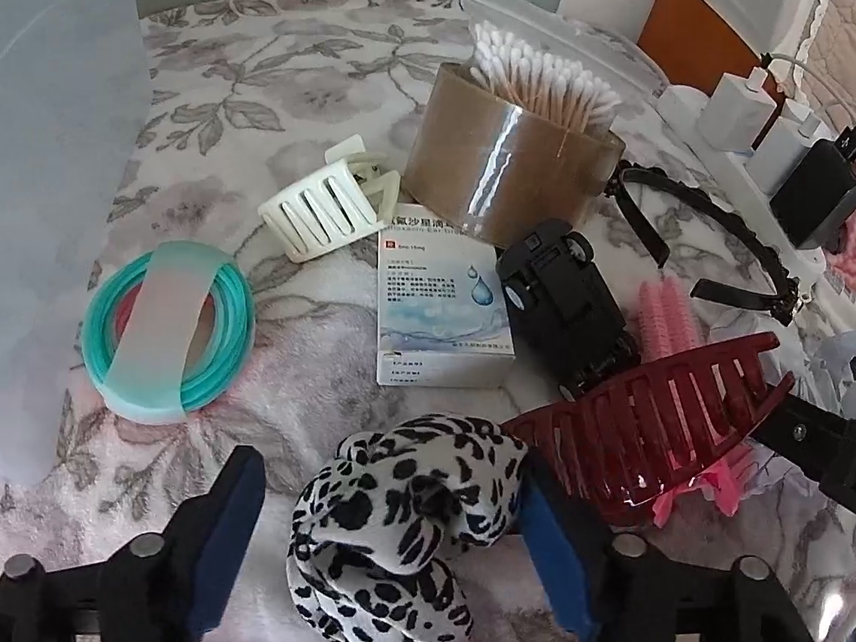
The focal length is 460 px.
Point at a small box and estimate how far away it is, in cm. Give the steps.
Pixel: (441, 309)
Edge pixels: (377, 295), (502, 296)
Size in the image = √((502 − 377)² + (296 − 295)²) = 125 px
Actual size ≈ 4.1 cm
Distance = focal length × actual size ÷ size in the image = 460 × 4.1 ÷ 125 = 15.1 cm
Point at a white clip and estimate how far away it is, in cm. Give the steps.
Pixel: (341, 204)
Edge pixels: (314, 172), (360, 238)
Size in the image = √((360 − 314)² + (238 − 172)²) = 80 px
Actual size ≈ 2.9 cm
Distance = focal length × actual size ÷ size in the image = 460 × 2.9 ÷ 80 = 16.7 cm
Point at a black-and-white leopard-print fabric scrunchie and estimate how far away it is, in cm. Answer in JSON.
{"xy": [370, 583], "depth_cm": 8.8}
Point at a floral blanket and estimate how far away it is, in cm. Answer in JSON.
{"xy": [257, 81], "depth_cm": 25.4}
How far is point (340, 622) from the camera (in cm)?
9.4
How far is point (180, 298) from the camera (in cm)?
13.9
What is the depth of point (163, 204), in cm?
19.7
